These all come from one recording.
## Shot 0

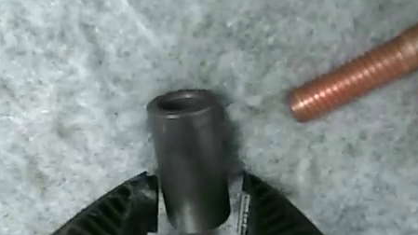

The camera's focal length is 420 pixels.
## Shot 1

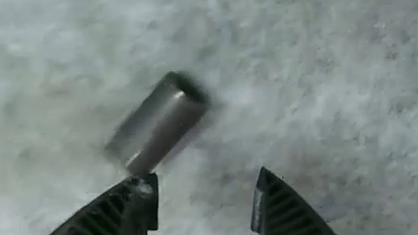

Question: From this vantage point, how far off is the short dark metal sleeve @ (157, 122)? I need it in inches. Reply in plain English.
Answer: The camera is separated from the short dark metal sleeve @ (157, 122) by 5.8 inches.

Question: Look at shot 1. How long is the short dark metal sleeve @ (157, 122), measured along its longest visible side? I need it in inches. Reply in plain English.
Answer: Taking its longest dimension, the short dark metal sleeve @ (157, 122) measures about 1.6 inches.

